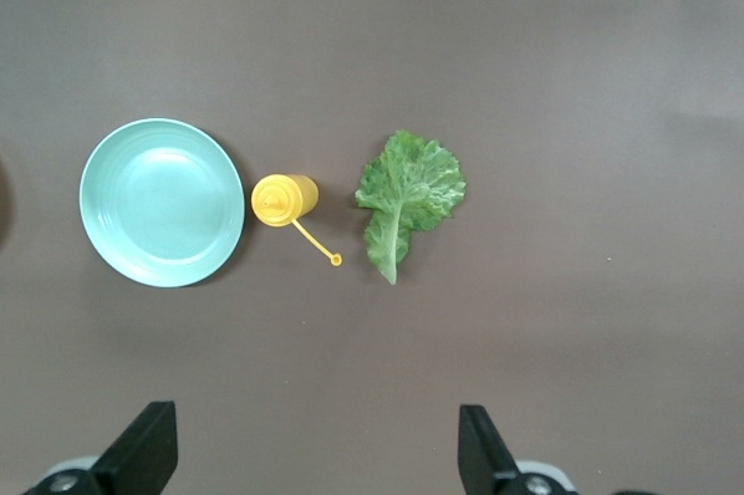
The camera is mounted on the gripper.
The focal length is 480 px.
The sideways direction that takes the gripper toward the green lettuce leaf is right.
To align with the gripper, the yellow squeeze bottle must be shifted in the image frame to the right.
